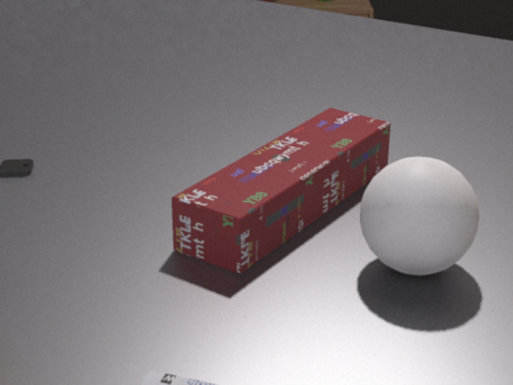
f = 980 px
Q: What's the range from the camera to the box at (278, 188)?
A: ~0.58 m
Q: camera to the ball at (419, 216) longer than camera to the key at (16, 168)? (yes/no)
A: no
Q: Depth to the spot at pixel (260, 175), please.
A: ~0.60 m
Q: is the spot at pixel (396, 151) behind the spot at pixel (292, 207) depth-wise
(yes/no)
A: yes
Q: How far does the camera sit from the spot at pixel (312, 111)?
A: ~0.79 m
